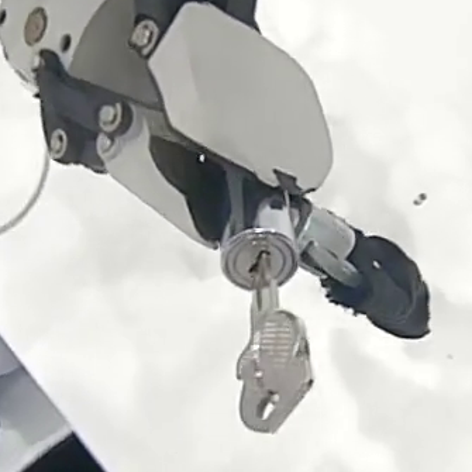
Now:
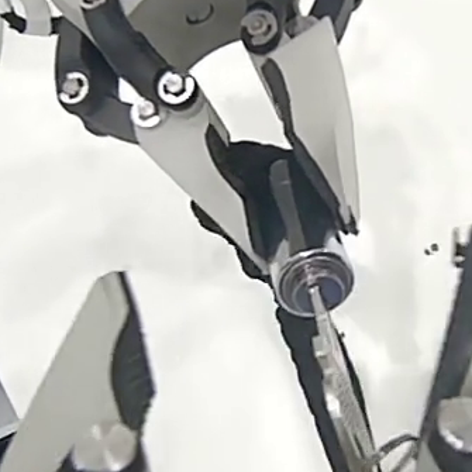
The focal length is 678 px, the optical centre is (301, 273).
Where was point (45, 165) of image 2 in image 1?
[46, 186]
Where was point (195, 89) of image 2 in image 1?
moved
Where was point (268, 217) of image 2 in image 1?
moved
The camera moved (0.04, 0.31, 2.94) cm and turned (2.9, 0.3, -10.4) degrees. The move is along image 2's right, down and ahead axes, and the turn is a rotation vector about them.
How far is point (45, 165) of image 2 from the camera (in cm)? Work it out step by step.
Same point in image 1: (46, 186)
Lens distortion: small
Corrected for the turn = (46, 186) rotated by (-2.9, -0.3, 10.4) degrees = (60, 176)
Shift in x = 60 - 45 = 15 px
Pixels from centre = 60 - 301 = -241 px
Depth = (focal length * move right - pixels from centre * move ahead) / shift = (678 * 0.04 - (-241) * 2.94) / 15 = (27.12 - (-708.54)) / 15 = 735.66 / 15 = 49.0 cm
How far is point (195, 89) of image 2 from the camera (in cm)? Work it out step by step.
Same point in image 1: it moved, so can't triangulate
Estimated depth ≈ 17.6 cm
